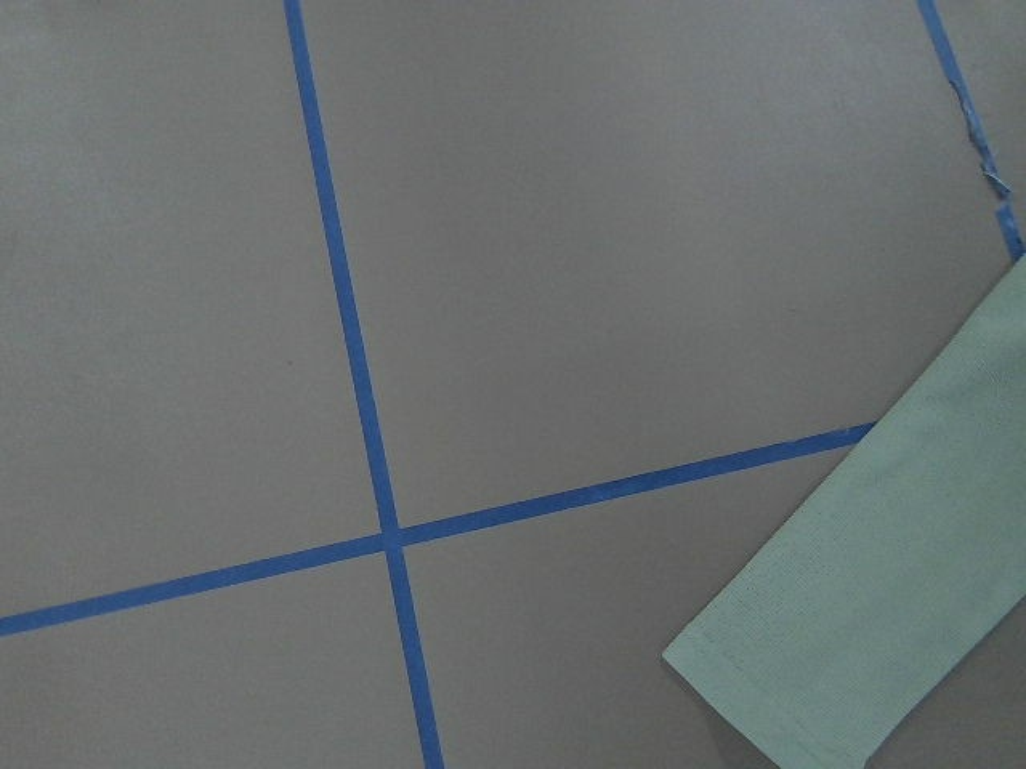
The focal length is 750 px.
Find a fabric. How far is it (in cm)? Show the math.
Pixel: (895, 567)
Edge pixels: (845, 461), (1009, 610)
Span in the image = sqrt((1009 - 845)^2 + (610 - 461)^2) = 222 px
Physical span: about 11.8 cm
Depth = focal length * physical span / span in the image = 750 * 11.8 / 222 = 39.9 cm
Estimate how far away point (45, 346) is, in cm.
44.3
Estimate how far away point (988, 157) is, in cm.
46.0
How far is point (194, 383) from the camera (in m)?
0.438
